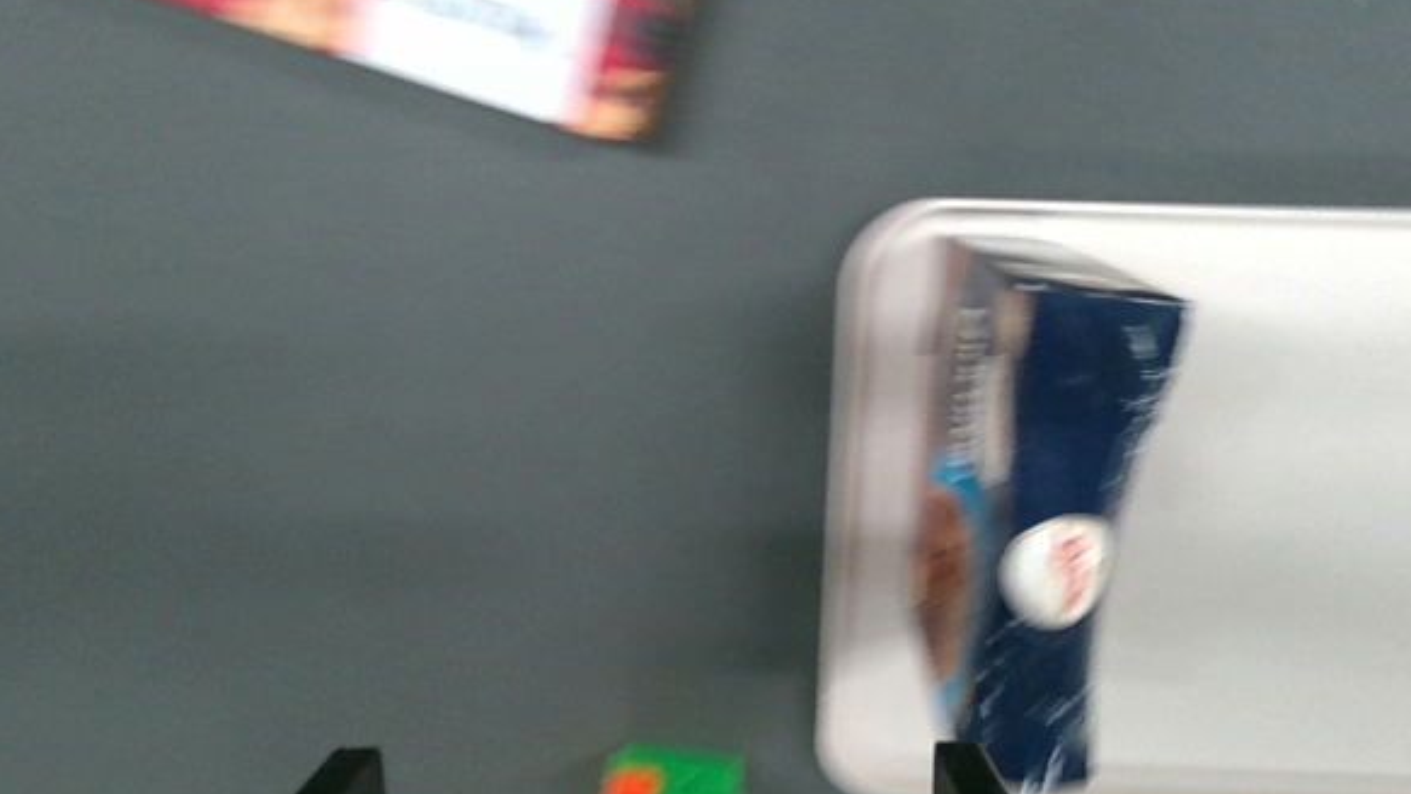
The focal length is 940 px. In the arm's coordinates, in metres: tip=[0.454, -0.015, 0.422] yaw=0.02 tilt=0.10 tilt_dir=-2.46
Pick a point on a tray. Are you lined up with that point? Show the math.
Tray: at (1320, 582)
Going straight down, the gripper lands at: (724, 474)
Gap right in the picture ≈ 0.220 m
Gap up in the picture ≈ -0.043 m
Picture right, in the arm's axes = (cos(yaw), sin(yaw)) = (cos(0.02), sin(0.02)) = (1.000, 0.020)
Picture up, in the arm's axes = (-sin(yaw), cos(yaw)) = (-0.020, 1.000)
Move = gap right × picture right + gap up × picture up = 0.220 × (1.000, 0.020) + (-0.043) × (-0.020, 1.000) = (0.221, -0.039) m
Goal = tip + move = (0.454, -0.015) + (0.221, -0.039) = (0.675, -0.054) m
Distance to move = √(0.221² + (-0.039)²) = 0.224 m
Lined up (within 0.02 m)? 0.224 ≥ 0.02, so no
